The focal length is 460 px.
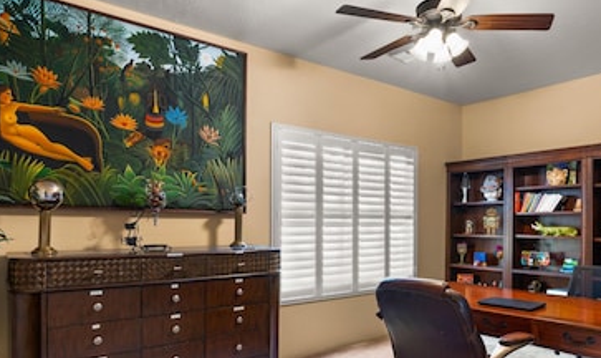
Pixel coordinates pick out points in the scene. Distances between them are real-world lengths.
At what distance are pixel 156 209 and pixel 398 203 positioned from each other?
257 cm

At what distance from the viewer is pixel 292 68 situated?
14.0ft

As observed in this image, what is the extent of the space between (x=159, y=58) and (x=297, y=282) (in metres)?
2.12

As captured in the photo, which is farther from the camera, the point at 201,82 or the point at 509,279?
the point at 509,279

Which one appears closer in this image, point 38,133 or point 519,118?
point 38,133

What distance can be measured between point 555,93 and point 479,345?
145 inches

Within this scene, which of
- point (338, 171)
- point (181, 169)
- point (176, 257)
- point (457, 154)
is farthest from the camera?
point (457, 154)

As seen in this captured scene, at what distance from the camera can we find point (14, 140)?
3.05 meters

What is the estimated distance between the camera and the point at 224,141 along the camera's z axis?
3.82 m

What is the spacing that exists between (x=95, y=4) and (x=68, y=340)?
2.20 metres

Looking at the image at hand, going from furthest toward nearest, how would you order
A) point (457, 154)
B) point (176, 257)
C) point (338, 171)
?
point (457, 154) → point (338, 171) → point (176, 257)

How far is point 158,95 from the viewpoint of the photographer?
3.57 m

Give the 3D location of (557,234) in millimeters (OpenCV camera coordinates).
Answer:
(2569, 549, 4223)

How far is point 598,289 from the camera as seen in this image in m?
3.07

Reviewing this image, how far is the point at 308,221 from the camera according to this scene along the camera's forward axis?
4238 mm

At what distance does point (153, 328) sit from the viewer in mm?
2861

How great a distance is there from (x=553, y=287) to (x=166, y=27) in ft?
14.1

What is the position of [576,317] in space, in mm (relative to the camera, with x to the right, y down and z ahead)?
(1417, 705, 2113)

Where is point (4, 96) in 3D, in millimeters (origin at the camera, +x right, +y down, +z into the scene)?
(-1742, -470, 3055)

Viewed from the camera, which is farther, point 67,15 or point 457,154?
point 457,154

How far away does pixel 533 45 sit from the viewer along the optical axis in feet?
12.0

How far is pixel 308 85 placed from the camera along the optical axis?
4.35 meters

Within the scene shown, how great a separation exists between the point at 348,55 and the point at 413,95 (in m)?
1.26
